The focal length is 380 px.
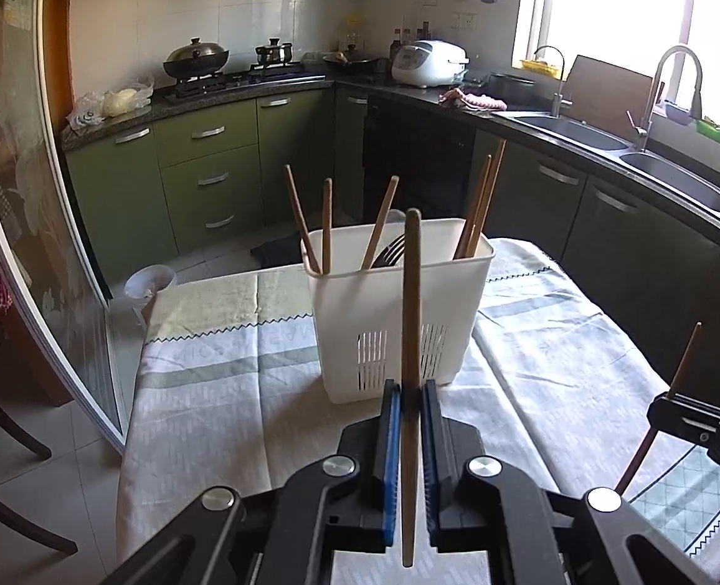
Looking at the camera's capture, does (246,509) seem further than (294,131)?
No

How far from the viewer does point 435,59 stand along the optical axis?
134.2cm

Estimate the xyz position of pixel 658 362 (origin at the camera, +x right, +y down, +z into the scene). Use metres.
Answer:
(0.784, 0.188, 0.777)

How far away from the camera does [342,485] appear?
0.074 metres

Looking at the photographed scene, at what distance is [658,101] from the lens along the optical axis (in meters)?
0.934

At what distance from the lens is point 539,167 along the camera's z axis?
93.2cm

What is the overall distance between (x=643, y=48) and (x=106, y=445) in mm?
2414

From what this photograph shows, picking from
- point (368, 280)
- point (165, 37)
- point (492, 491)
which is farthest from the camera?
point (165, 37)

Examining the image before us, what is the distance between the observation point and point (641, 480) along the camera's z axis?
262mm

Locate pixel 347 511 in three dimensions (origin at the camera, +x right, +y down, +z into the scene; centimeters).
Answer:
(-0.4, 4.5, 7.0)

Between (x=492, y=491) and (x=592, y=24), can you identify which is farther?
(x=592, y=24)

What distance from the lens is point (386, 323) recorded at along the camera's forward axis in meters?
0.296

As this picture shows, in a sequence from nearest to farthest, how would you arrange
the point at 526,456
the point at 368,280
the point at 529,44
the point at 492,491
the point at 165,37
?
the point at 492,491 < the point at 368,280 < the point at 526,456 < the point at 529,44 < the point at 165,37

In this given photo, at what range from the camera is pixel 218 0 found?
1484mm

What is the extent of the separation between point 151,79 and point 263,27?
2.205 feet

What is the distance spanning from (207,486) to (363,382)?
0.567ft

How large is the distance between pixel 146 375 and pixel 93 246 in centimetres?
142.3

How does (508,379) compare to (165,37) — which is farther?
(165,37)

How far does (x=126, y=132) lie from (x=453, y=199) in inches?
51.43

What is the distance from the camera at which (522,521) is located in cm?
5.7

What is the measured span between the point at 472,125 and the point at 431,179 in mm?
287

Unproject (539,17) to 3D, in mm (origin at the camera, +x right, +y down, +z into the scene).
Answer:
(753, -1252, 1252)

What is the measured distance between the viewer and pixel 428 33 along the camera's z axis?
5.329ft
